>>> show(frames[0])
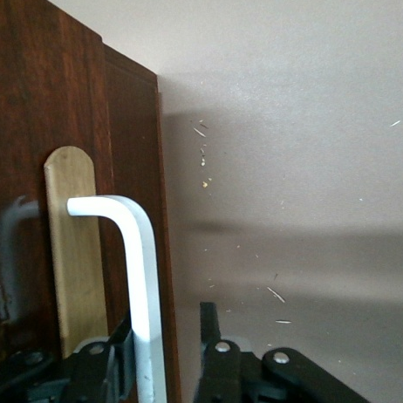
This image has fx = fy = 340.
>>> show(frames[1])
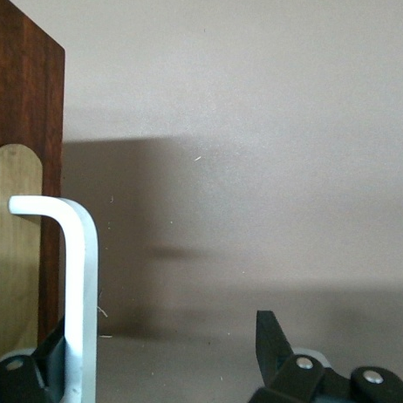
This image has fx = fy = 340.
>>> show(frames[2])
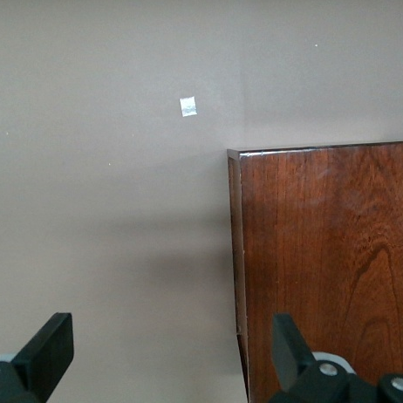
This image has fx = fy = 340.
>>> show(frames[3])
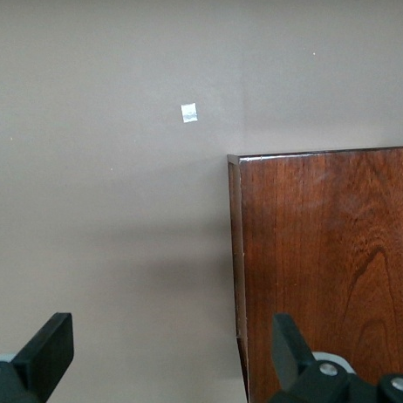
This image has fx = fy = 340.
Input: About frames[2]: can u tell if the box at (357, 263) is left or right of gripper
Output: Looks like right.
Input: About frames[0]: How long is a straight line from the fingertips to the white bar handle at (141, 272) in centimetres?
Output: The fingertips are 5.4cm from the white bar handle at (141, 272).
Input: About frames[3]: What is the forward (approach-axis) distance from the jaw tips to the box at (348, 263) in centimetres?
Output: Roughly 22.1cm.
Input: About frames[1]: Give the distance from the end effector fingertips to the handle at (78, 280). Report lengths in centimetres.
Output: roughly 6.5cm
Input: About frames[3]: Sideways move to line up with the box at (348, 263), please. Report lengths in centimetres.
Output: About 18.7cm right.
